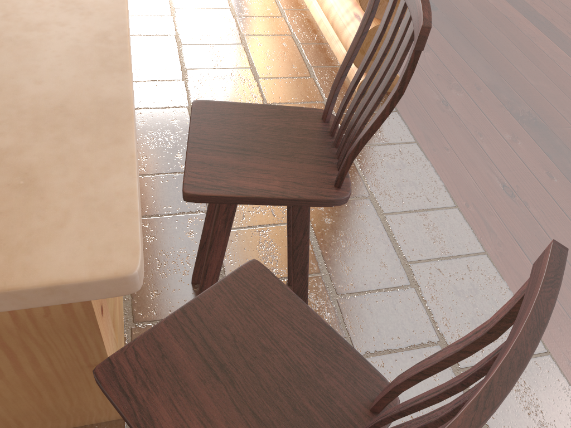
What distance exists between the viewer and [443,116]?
3.07 meters

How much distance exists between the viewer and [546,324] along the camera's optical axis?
1.56 ft

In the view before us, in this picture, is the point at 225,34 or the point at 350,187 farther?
the point at 225,34

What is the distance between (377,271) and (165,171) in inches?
44.5

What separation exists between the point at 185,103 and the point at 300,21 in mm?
1376

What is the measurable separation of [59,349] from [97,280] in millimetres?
847

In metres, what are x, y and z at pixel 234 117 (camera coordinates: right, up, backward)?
(-0.14, 0.27, -1.40)

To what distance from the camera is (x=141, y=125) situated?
105 inches

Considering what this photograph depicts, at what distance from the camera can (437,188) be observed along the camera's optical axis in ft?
8.56

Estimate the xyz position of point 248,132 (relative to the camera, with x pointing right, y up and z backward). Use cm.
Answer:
(-10, 23, -136)

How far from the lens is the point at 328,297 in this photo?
2.05 metres

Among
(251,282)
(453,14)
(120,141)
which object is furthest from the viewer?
(453,14)

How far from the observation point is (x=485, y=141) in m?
2.95

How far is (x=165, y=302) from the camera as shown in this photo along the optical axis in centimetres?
194

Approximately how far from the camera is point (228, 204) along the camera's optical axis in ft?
4.36

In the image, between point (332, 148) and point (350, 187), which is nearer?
point (350, 187)

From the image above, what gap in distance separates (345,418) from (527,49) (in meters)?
3.85

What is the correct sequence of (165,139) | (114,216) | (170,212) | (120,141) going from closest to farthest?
(114,216)
(120,141)
(170,212)
(165,139)

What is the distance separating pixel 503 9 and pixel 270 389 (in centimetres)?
449

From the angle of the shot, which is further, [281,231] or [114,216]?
[281,231]

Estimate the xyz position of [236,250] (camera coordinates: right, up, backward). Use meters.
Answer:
(-0.21, -0.16, -2.16)

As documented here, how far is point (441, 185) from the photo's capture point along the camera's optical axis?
2.63 meters

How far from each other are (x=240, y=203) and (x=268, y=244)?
1014 millimetres
